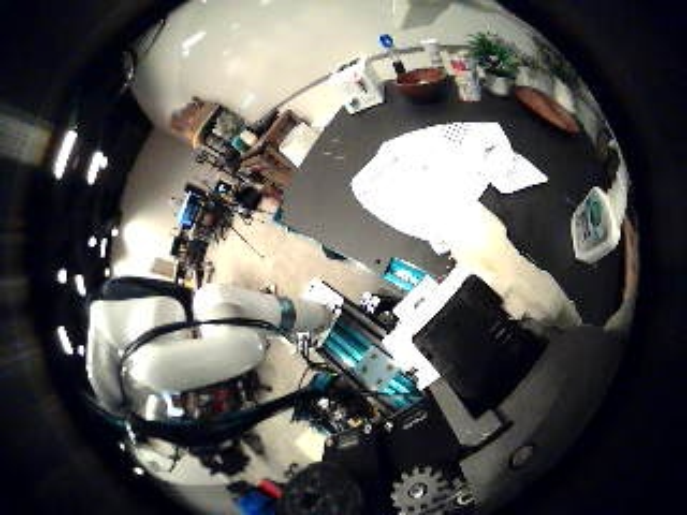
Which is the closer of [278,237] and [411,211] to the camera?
[411,211]

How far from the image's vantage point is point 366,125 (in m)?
0.494

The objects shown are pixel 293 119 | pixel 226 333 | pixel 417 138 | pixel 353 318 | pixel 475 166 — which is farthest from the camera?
pixel 293 119

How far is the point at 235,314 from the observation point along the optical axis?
220mm

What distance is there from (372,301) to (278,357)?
5.410 feet

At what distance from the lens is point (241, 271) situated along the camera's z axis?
2.408 meters

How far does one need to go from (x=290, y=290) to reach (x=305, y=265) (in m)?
0.318

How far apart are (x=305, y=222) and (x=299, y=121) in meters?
1.211

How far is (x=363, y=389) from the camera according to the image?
0.337 meters

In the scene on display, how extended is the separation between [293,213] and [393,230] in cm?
38.3

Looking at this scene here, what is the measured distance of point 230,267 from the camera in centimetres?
275.5

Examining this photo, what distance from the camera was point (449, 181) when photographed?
27.8cm

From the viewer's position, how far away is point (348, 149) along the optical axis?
0.502 metres

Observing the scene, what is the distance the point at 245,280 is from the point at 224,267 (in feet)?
4.109

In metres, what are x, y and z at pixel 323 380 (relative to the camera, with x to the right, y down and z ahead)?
(-0.060, 0.413, 0.445)

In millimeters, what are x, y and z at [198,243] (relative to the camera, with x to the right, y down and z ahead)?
(-4273, -329, 3863)

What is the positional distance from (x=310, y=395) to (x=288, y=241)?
1.688 metres

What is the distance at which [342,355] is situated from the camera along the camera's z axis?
0.399m

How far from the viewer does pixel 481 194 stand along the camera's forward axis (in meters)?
0.242

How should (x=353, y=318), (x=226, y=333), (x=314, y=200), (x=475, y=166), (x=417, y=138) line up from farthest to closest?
(x=314, y=200) > (x=353, y=318) > (x=417, y=138) > (x=475, y=166) > (x=226, y=333)

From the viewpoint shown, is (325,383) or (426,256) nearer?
(426,256)

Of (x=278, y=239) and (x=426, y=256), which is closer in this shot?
(x=426, y=256)

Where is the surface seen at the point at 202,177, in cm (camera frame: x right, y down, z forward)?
(-404.0, -226.5, 350.9)
